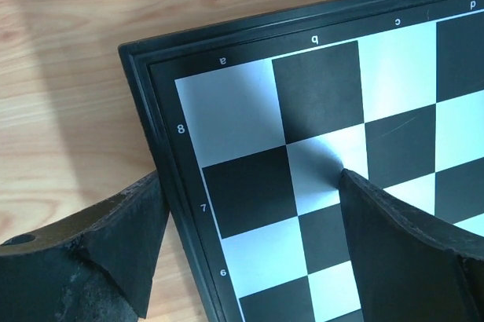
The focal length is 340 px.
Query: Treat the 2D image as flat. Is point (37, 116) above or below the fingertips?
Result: In the 2D image, point (37, 116) is above the fingertips.
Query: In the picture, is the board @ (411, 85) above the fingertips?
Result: Yes.
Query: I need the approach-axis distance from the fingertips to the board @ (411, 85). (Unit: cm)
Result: 3.0 cm more.
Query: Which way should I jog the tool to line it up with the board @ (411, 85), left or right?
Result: Right, judging by the image.
